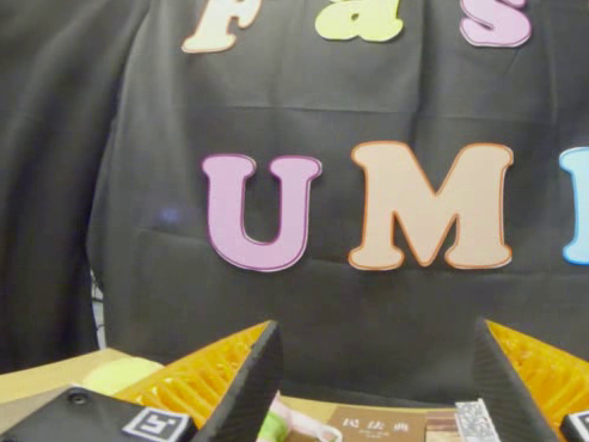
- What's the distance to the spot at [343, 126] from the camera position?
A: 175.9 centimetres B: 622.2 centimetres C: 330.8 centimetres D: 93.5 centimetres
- D
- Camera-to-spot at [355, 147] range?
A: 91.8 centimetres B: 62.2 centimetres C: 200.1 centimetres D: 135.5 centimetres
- A
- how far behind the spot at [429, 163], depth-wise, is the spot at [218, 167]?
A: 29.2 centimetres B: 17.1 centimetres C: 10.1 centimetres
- B
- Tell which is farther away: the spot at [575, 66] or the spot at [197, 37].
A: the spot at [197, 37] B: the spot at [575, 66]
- A
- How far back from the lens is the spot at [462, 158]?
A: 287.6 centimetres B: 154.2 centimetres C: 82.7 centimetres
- C
